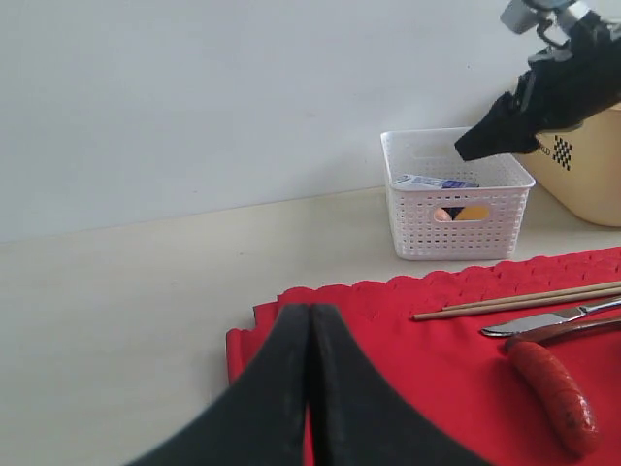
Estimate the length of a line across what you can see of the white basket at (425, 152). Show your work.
True size ≈ 14.5 cm
Opposite edges: (386, 198), (527, 191)
Apparent size = √((527 − 386)² + (198 − 191)²) = 141 px
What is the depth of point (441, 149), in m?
0.728
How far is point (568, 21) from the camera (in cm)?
37.5
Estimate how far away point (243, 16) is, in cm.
61.5
